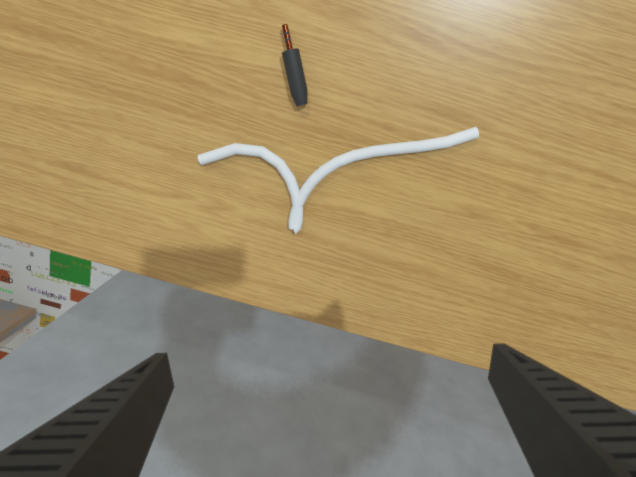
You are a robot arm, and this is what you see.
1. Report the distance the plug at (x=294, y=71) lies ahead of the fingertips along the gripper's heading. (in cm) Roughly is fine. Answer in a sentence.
The along-axis distance from the fingertips to the plug at (x=294, y=71) works out to 14 centimetres.
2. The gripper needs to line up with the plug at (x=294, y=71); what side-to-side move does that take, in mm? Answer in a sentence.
The side-to-side move that centers the gripper on the plug at (x=294, y=71) is 18 millimetres to the left.
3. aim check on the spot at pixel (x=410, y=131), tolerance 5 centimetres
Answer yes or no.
no
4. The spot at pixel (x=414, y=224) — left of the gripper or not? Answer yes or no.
no
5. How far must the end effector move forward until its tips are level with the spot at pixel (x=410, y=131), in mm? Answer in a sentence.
Along the gripper's pointing direction, the spot at pixel (x=410, y=131) lies ahead of the fingertips by 146 millimetres.
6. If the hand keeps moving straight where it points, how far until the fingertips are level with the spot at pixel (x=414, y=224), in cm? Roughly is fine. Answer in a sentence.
In the gripper's forward direction, the gap from the tips to the spot at pixel (x=414, y=224) measures 14 centimetres.
